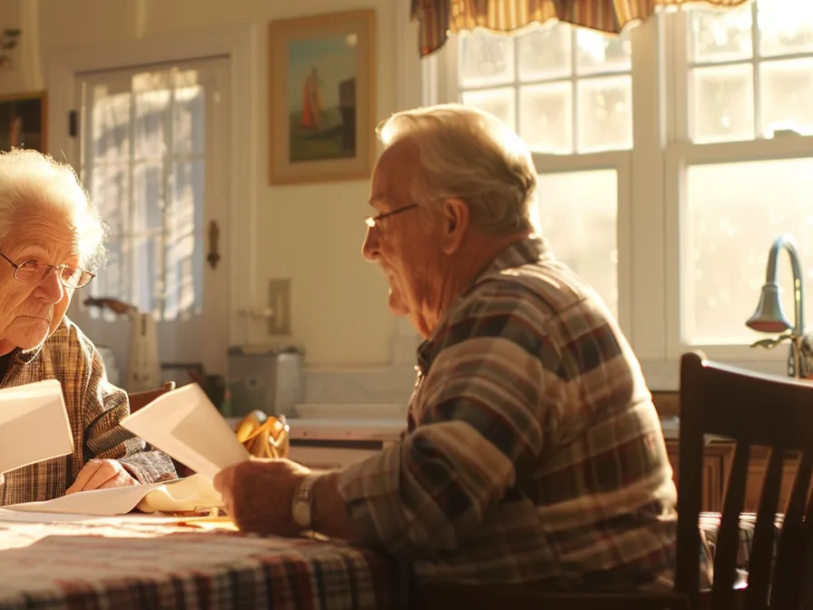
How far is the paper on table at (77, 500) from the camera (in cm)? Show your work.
Edges: (5, 506), (159, 488)
Physical size ~ 19.2 cm
Size in the image = sqrt((159 - 5)**2 + (506 - 488)**2) = 155 px
Focal length ~ 1520 px
Distance from the camera = focal length * physical size / size in the image = 1520 * 19.2 / 155 = 188.3 cm
